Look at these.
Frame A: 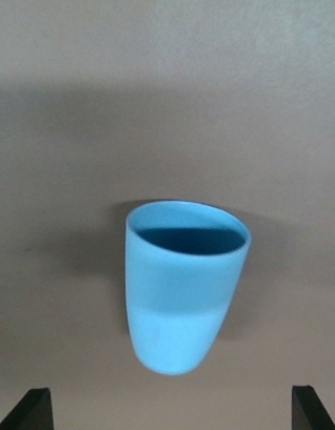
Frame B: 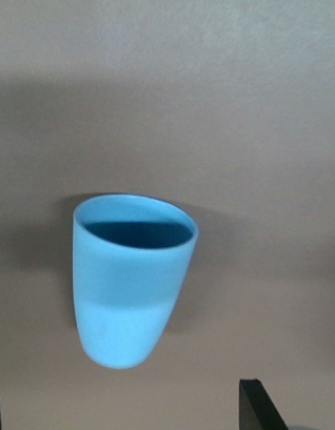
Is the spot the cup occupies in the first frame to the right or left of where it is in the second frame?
right
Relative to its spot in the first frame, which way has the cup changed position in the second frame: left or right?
left
